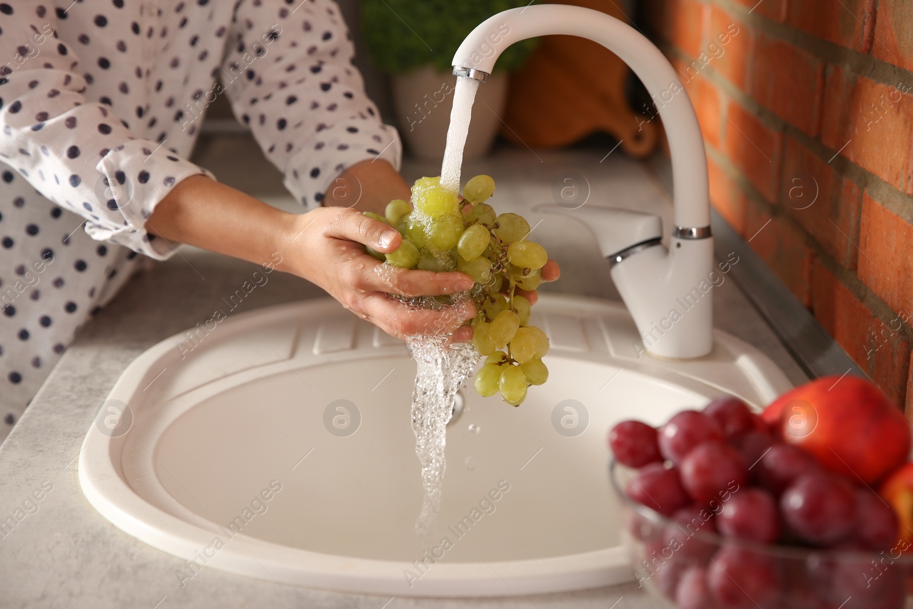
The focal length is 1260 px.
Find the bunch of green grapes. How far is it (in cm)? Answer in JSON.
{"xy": [489, 270], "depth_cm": 68.2}
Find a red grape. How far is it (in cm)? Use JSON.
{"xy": [819, 508], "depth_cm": 46.4}
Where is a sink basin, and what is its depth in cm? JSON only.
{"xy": [347, 459], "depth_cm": 79.9}
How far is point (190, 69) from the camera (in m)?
0.94
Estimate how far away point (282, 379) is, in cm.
79.4
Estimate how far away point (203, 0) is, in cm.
91.8
